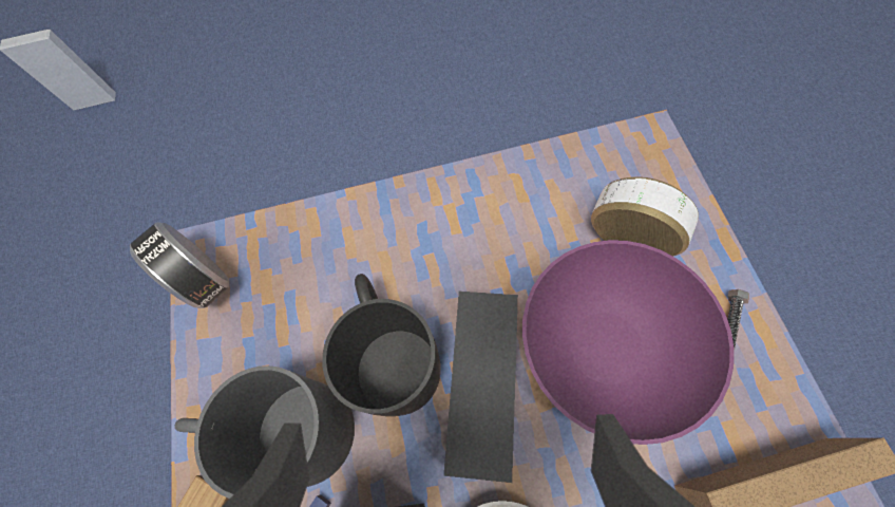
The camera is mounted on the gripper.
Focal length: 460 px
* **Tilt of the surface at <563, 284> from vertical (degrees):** 34
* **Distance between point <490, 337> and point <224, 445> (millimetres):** 216
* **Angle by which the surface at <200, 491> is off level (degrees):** 0
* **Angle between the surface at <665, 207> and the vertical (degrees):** 80
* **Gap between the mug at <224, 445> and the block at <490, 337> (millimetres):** 85
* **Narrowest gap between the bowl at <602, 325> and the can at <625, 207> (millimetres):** 15
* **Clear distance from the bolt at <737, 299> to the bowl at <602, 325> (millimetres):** 36
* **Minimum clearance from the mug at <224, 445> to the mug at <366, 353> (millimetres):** 11
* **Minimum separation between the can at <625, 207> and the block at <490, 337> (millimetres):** 108
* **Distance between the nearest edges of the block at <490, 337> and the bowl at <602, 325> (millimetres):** 4
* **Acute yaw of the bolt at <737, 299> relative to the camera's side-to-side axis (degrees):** 67
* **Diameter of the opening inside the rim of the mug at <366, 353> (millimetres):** 77
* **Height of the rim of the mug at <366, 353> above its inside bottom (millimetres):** 86
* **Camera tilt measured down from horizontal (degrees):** 67
